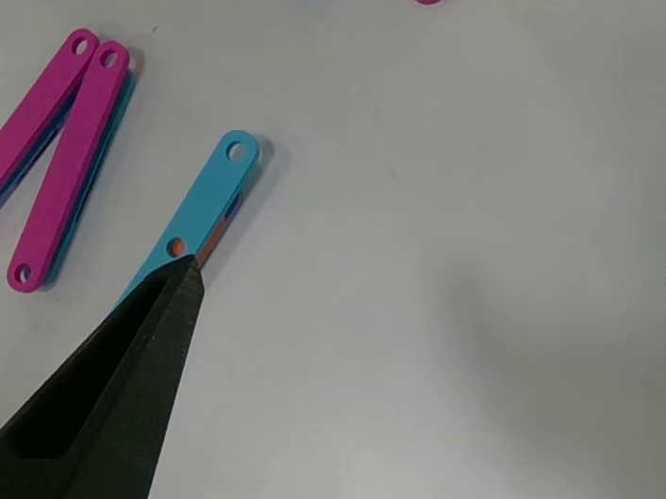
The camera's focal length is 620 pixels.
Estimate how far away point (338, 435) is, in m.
0.248
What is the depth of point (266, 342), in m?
0.263
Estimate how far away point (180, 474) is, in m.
0.263
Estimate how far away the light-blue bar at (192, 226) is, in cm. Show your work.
Real size ≈ 2.2 cm
Opposite edges: (174, 215), (217, 242)
Size in pixels = sqrt((217 - 174)^2 + (242 - 215)^2) = 51 px
Depth = focal length * real size / size in pixels = 620 * 2.2 / 51 = 26.7 cm
